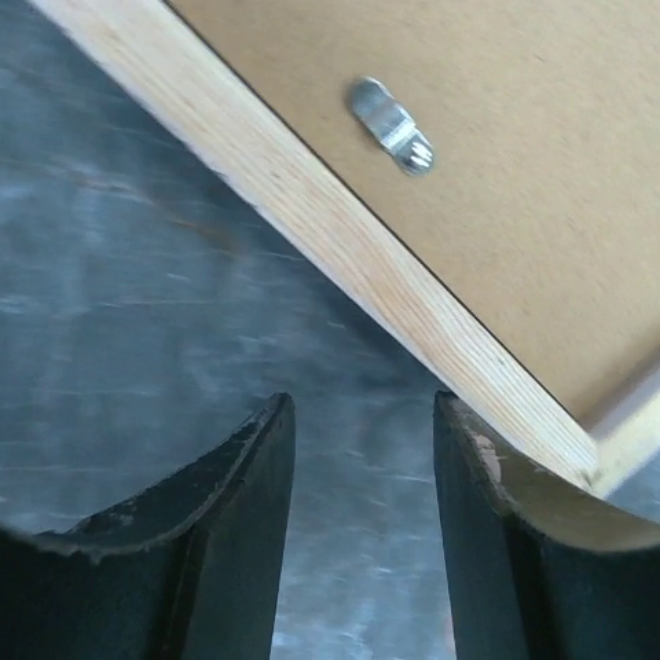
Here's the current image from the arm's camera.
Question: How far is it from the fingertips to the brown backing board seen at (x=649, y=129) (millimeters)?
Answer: roughly 93 millimeters

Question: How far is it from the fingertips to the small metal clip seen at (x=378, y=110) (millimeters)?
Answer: roughly 70 millimeters

